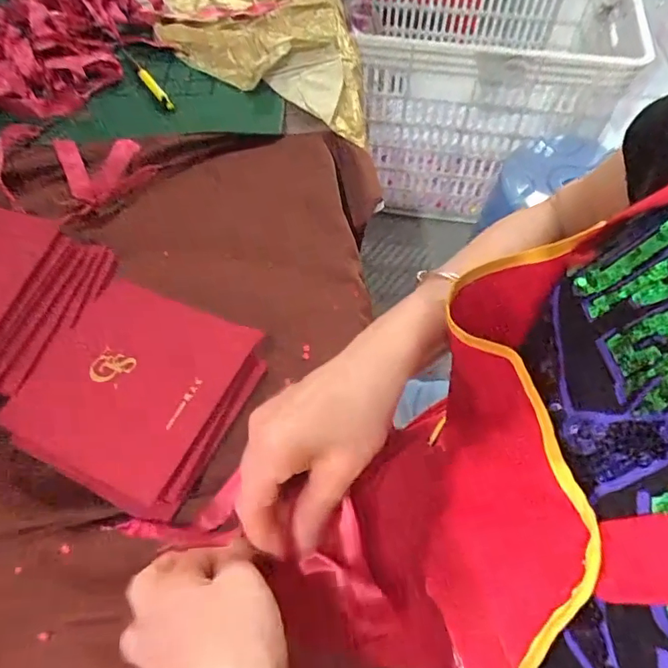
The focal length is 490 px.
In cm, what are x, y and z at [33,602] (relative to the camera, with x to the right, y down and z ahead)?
(-19.0, 17.0, 30.9)

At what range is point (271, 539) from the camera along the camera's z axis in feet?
0.818

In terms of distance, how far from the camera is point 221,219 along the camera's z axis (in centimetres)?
49.3

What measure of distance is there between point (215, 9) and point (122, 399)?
555mm

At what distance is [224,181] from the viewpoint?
0.512 metres

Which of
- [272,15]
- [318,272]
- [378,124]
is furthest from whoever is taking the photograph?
[378,124]

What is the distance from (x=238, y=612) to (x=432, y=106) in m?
0.969

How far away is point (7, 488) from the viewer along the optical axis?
1.130 feet

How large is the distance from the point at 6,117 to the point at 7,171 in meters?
0.091

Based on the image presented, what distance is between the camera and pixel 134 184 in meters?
0.487

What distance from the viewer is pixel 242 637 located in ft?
0.680

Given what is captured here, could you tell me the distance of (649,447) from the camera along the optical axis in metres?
0.161

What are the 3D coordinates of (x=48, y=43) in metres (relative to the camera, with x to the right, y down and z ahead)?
(-0.328, -0.333, 0.560)

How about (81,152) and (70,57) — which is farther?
(70,57)

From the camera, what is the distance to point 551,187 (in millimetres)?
873

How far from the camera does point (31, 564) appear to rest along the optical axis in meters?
0.321

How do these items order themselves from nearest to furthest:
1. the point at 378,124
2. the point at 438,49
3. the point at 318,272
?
the point at 318,272, the point at 438,49, the point at 378,124

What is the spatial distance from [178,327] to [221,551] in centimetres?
17.9

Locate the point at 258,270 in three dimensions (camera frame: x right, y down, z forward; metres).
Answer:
(-0.069, -0.059, 0.448)

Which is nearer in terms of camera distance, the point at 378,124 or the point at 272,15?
the point at 272,15

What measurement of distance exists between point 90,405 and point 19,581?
0.118 m

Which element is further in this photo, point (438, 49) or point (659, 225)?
point (438, 49)

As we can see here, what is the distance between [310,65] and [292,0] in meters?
0.176
